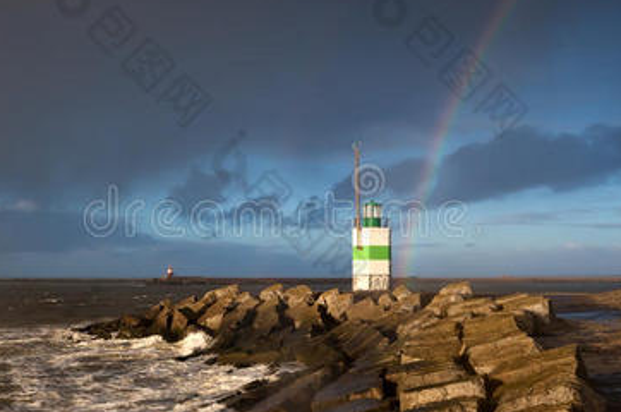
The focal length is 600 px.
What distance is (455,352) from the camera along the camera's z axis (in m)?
9.69

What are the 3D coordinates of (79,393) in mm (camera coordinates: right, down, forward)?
(-5166, 4223, 13347)

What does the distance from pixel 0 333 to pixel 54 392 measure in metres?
15.9

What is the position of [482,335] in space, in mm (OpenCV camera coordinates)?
(2765, 2102, 9889)

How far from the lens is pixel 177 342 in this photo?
22.1 metres

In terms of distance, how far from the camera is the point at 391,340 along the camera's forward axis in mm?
14562

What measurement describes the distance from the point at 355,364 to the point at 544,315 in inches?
181

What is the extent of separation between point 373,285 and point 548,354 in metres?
21.3

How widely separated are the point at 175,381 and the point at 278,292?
12.5m

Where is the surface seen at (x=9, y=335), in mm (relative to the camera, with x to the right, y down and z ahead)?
(-13271, 5752, 26138)

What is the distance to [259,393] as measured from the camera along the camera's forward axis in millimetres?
10842

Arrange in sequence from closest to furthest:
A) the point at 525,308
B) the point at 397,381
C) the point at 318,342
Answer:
1. the point at 397,381
2. the point at 525,308
3. the point at 318,342

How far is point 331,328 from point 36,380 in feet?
28.8

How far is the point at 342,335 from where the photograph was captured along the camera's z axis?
1654cm

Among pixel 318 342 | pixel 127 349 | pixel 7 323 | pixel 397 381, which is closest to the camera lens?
pixel 397 381

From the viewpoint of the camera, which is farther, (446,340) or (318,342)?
(318,342)

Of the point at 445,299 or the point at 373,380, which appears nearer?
the point at 373,380

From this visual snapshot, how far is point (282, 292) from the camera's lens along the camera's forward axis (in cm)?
2702

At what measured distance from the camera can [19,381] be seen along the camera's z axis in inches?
587

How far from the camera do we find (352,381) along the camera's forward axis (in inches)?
390

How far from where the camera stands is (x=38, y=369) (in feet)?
54.7

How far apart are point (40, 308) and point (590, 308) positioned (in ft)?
131
